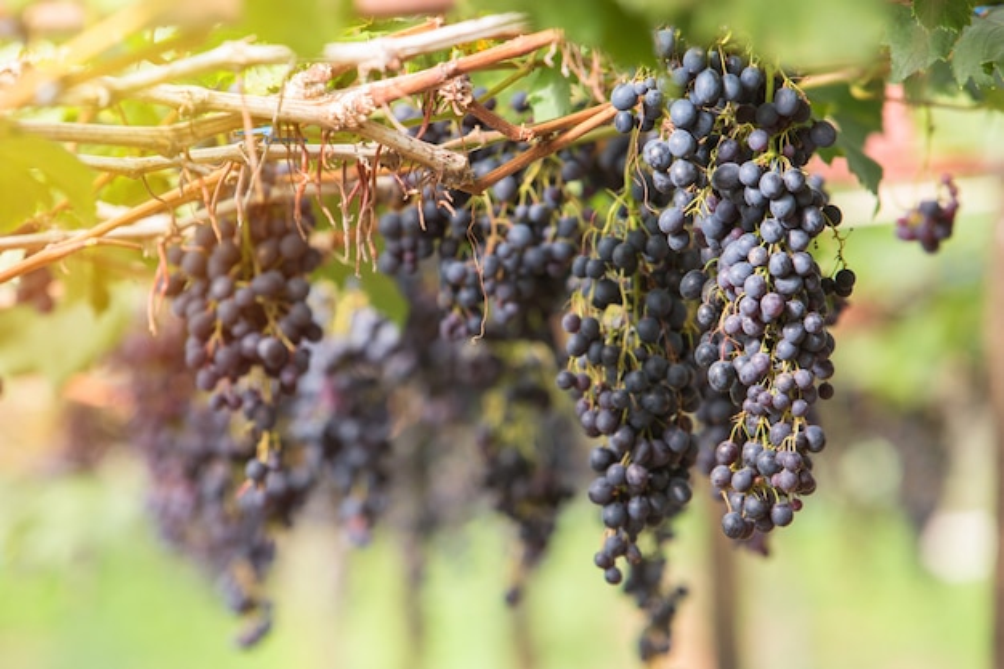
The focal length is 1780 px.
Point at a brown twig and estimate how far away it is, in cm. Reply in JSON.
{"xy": [544, 150], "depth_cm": 107.9}
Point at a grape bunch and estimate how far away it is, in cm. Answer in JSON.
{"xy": [746, 265], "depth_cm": 95.7}
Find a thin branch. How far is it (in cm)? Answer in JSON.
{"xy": [316, 116], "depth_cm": 97.1}
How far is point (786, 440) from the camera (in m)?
0.95
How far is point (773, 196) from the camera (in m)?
0.95
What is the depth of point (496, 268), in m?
1.21
